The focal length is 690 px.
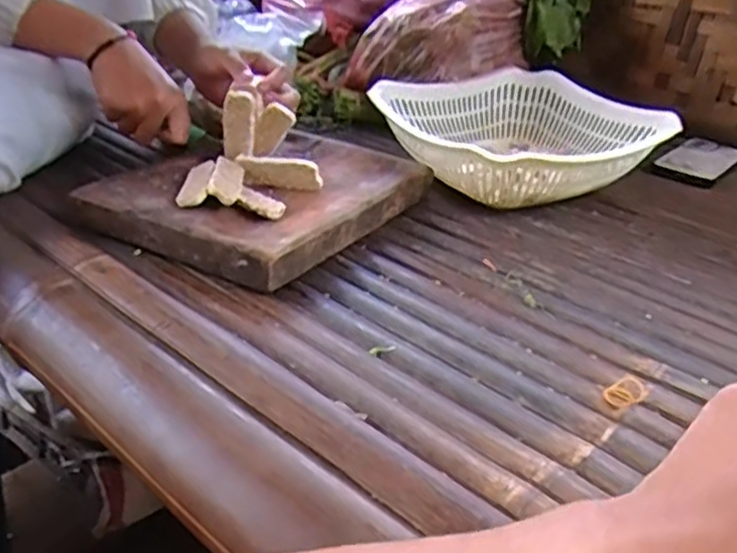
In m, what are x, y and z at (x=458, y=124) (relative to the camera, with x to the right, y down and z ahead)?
(0.117, -0.197, 0.892)

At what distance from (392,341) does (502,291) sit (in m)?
0.13

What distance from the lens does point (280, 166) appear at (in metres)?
0.68

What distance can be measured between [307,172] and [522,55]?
1.533 ft

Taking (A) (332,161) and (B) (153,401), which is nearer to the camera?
(B) (153,401)

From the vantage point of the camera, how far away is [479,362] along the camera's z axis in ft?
1.64

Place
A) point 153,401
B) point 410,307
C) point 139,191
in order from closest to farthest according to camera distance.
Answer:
point 153,401, point 410,307, point 139,191

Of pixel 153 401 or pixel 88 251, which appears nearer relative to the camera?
pixel 153 401

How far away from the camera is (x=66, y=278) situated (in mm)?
548

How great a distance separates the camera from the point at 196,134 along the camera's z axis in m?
0.73

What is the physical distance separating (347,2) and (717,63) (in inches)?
21.24

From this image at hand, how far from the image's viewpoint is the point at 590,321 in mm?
558

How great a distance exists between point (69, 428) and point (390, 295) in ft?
2.43

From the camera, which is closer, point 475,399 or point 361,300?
point 475,399

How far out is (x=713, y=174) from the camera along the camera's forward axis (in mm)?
871

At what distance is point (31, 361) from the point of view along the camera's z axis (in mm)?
492

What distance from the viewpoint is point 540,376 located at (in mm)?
488

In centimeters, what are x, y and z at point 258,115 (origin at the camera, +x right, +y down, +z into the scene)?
(-11.0, -16.1, 68.7)

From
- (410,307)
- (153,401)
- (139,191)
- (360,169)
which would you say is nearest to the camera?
(153,401)

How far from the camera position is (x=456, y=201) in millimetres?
762

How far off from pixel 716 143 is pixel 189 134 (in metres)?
0.73

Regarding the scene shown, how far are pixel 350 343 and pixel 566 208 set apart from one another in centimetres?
37.1

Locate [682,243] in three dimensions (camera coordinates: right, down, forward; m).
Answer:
(0.321, -0.033, 0.700)
